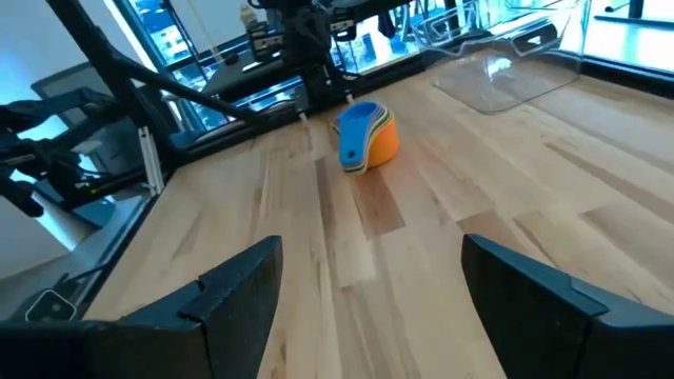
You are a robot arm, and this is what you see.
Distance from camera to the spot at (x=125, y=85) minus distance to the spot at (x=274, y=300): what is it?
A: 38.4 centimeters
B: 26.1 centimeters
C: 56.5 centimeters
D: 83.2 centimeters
C
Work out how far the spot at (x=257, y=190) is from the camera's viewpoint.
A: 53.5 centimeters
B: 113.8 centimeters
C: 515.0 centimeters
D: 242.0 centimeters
A
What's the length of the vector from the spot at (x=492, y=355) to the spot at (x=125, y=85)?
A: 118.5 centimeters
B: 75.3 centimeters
B
